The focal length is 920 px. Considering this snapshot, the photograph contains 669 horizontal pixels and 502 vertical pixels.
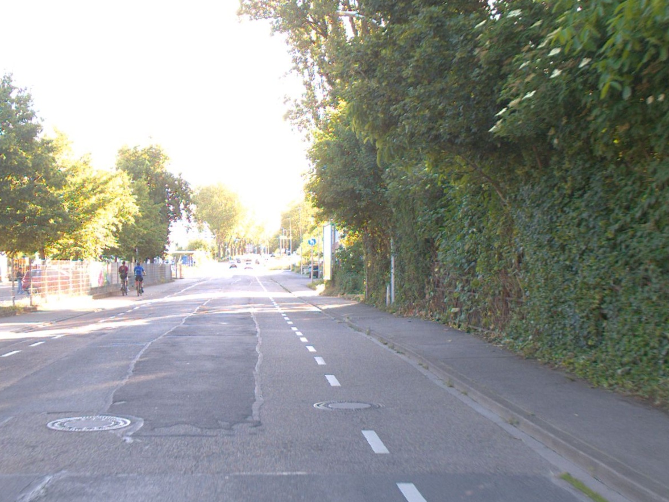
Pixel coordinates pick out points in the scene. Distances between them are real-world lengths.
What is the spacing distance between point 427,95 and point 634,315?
343 cm

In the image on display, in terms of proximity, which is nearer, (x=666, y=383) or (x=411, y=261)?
(x=666, y=383)

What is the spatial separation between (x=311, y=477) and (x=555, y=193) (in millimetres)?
7179

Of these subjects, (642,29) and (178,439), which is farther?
(642,29)

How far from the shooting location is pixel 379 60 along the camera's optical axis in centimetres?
1346

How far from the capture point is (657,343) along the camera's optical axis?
10083 mm

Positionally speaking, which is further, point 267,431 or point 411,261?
point 411,261

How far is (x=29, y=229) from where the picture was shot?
2934 cm

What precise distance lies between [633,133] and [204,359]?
22.4 ft

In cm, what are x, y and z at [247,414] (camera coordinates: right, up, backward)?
(-85, -152, -894)

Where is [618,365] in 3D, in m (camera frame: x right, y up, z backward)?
(3.29, -1.27, -10.88)

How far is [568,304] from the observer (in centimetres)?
1259

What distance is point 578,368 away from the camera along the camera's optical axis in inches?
454

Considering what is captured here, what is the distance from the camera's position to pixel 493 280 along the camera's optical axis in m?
17.0

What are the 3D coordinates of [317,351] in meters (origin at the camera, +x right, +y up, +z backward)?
(-0.29, -1.57, -14.98)

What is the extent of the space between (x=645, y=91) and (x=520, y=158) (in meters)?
4.02

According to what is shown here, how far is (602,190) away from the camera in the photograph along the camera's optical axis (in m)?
11.1

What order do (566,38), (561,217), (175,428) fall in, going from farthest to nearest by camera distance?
(561,217) → (566,38) → (175,428)

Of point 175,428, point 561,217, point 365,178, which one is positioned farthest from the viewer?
point 365,178

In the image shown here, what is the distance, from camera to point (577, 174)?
11763 mm

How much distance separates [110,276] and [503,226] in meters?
38.8

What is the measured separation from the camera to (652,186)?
33.7ft

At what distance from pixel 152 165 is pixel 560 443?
243 ft
